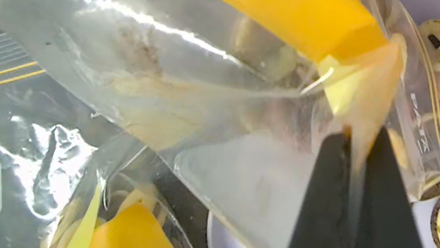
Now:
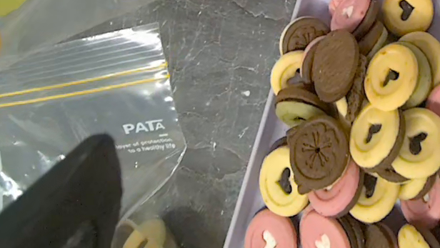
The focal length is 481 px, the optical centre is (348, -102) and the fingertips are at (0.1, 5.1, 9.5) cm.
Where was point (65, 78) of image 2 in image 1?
[57, 52]
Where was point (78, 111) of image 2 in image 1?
[71, 81]
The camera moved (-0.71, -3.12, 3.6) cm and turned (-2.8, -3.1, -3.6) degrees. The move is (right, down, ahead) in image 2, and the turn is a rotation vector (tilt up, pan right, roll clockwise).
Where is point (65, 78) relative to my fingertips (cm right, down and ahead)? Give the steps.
In image 1: (57, 52)
Lens distortion: small
Without the rotation = (57, 52) rotated by (2.8, 3.1, 3.6) degrees = (87, 5)
Disparity in y = 5 - 78 = -73 px
Pixels from centre = 5 - (-102) = 107 px
Depth = (focal length · move down - pixels from centre · move ahead) / disparity = (481 · (-3.12) - 107 · 3.6) / (-73) = (-1500.72 - 385.2) / (-73) = -1885.92 / (-73) = 25.8 cm
Right of the camera ≈ -15.2 cm
Down from the camera ≈ 9.1 cm
Offset = (right, down, depth) - fingertips = (-15.2, 9.1, 25.8) - (0.1, 5.1, 9.5) = (-15.3, 4.0, 16.3) cm
Would closing now pinch that exact spot? no
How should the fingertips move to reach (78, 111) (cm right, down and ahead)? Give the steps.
In image 1: (71, 81)
Lens distortion: small
Without the rotation = (71, 81) rotated by (2.8, 3.1, 3.6) degrees = (99, 34)
Disparity in y = 34 - 111 = -77 px
Pixels from centre = 34 - (-102) = 136 px
Depth = (focal length · move down - pixels from centre · move ahead) / disparity = (481 · (-3.12) - 136 · 3.6) / (-77) = (-1500.72 - 489.6) / (-77) = -1990.32 / (-77) = 25.8 cm
Right of the camera ≈ -14.5 cm
Down from the camera ≈ 10.7 cm
Offset = (right, down, depth) - fingertips = (-14.5, 10.7, 25.8) - (0.1, 5.1, 9.5) = (-14.6, 5.6, 16.3) cm
Would closing now pinch that exact spot? no
